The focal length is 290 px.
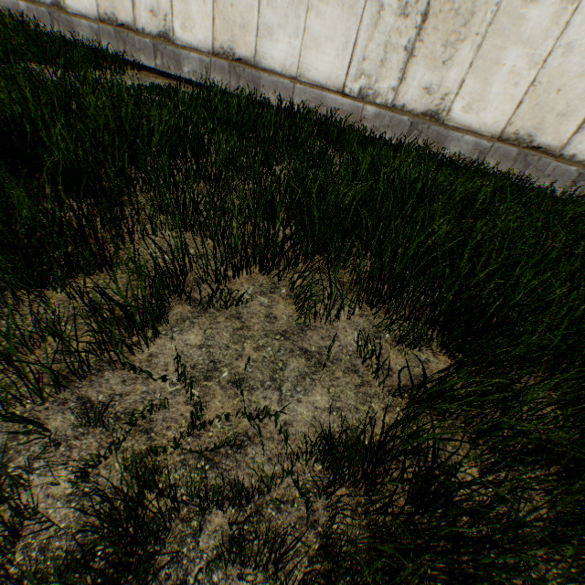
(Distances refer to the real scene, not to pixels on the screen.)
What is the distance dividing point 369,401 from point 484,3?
768 centimetres

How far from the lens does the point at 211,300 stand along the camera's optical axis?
2246 mm

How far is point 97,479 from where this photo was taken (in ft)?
4.68

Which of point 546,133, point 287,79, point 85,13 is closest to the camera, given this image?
point 546,133

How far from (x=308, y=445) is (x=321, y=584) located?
619 mm

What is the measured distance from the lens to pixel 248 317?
2.38 m

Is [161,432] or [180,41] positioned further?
[180,41]

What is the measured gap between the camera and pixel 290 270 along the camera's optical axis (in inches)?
117

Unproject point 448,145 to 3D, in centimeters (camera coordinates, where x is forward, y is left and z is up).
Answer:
(687, -366, 344)

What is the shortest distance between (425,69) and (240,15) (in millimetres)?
4527

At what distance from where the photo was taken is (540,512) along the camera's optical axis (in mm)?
1717

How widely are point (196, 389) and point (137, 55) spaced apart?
10.6m

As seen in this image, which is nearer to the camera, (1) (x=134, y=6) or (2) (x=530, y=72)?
(2) (x=530, y=72)

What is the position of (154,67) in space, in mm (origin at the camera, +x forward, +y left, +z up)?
(8406, 3980, 6475)

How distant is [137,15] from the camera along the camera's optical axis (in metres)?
7.82

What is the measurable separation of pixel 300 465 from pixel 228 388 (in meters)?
0.63

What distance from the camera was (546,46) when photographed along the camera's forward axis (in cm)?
548

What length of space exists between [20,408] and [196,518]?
3.82ft

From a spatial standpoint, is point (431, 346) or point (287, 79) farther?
point (287, 79)

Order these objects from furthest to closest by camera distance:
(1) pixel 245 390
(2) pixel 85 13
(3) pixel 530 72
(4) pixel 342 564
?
(2) pixel 85 13
(3) pixel 530 72
(1) pixel 245 390
(4) pixel 342 564

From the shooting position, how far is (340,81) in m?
6.98

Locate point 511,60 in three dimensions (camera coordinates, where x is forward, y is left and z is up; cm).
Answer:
(575, -430, 455)

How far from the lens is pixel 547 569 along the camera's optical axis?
3.96 ft
